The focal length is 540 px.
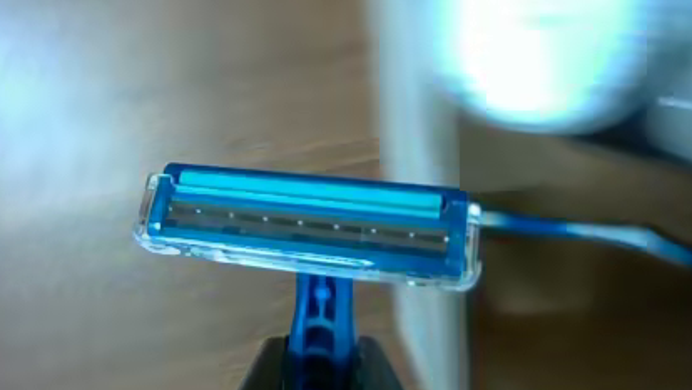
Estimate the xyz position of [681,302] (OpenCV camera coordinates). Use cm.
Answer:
(17.8, 5.7, 29.6)

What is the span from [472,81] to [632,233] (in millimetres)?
155

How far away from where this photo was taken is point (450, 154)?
0.274m

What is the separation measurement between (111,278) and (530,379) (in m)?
0.204

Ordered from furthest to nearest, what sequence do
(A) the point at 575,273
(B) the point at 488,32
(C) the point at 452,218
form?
1. (A) the point at 575,273
2. (B) the point at 488,32
3. (C) the point at 452,218

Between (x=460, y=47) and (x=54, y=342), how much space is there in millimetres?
247

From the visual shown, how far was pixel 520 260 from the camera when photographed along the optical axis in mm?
287

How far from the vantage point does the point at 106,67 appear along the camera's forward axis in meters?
0.259

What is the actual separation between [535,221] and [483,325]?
6.0 cm

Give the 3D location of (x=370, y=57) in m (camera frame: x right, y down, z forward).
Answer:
(0.012, -0.068, 0.266)

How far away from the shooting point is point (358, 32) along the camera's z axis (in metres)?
0.264

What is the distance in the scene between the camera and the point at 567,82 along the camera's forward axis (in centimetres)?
19.4

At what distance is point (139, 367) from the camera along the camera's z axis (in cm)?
28.4

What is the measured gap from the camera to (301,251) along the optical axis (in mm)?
77

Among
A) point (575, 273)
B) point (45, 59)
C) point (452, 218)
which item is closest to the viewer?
point (452, 218)

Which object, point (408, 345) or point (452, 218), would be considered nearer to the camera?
point (452, 218)

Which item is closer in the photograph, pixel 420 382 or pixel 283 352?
pixel 283 352

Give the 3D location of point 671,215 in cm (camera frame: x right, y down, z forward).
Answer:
(17.0, 1.0, 28.8)

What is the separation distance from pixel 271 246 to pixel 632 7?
0.565 feet

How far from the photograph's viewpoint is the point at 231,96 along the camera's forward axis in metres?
0.265

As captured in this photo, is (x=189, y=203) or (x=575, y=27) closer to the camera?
(x=189, y=203)

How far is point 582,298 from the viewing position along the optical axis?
0.292m

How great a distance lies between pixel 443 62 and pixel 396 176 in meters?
0.096
